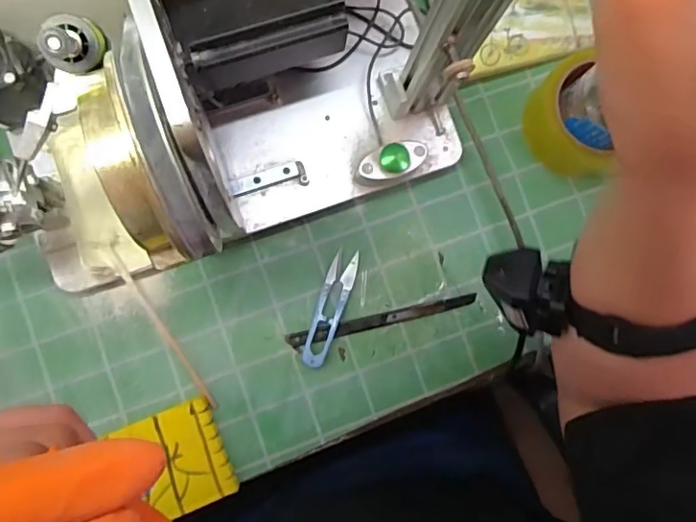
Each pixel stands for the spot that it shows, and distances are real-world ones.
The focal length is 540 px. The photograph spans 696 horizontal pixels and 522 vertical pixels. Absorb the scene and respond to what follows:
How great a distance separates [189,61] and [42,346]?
0.854 ft

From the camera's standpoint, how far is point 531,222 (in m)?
0.484

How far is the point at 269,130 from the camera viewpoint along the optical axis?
0.451 m

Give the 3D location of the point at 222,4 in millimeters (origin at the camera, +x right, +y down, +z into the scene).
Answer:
(-81, -165, 348)

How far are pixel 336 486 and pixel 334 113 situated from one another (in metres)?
0.336

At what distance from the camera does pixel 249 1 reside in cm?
35.0

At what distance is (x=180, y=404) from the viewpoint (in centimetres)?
43.4

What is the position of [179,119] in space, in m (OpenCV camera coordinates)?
(-0.079, -0.067, 0.255)

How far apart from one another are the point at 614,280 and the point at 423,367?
221 mm

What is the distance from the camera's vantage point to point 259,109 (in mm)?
449

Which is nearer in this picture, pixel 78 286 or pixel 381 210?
pixel 78 286

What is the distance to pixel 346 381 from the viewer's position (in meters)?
0.457

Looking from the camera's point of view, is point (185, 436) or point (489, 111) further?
point (489, 111)

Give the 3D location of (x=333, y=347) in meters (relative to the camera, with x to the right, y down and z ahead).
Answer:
(-0.013, 0.074, 0.459)

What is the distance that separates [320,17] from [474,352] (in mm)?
294

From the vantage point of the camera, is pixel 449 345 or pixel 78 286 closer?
pixel 78 286

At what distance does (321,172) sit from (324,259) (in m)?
0.074

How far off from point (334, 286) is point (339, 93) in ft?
0.534

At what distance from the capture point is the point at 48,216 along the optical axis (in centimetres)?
38.1

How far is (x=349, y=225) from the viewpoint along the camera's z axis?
0.471m

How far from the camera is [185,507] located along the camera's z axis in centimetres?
42.4
